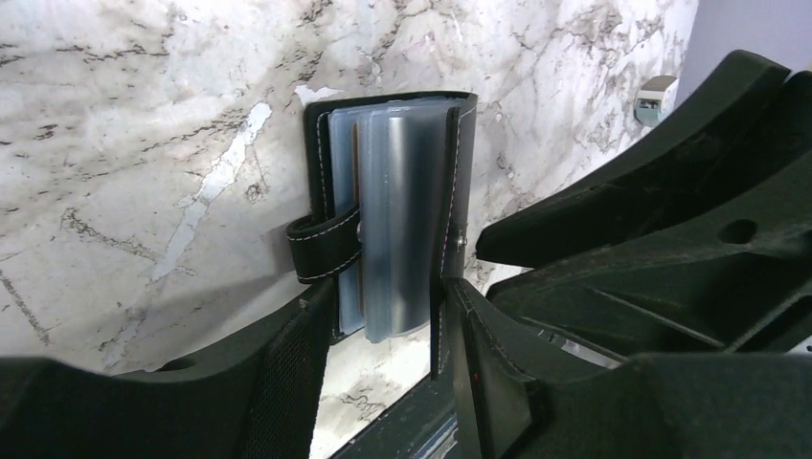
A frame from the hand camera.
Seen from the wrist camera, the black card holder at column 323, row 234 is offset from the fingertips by 2.3 centimeters to the left.
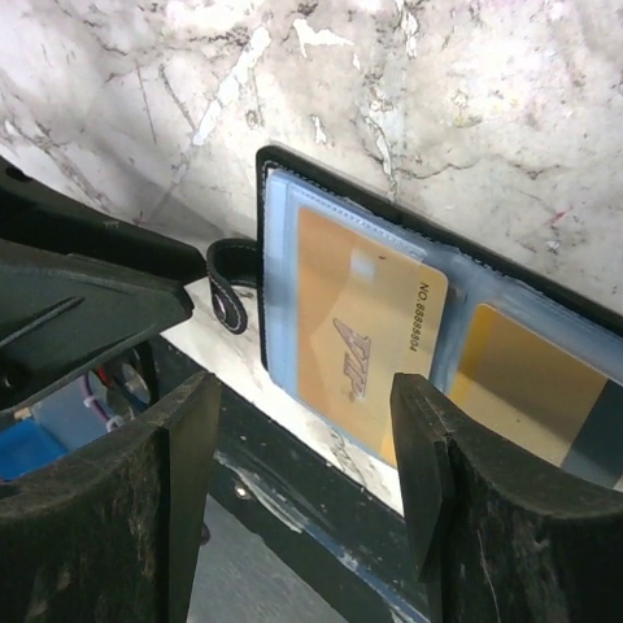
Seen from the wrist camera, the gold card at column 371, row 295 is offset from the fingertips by 1.9 centimeters to the right.
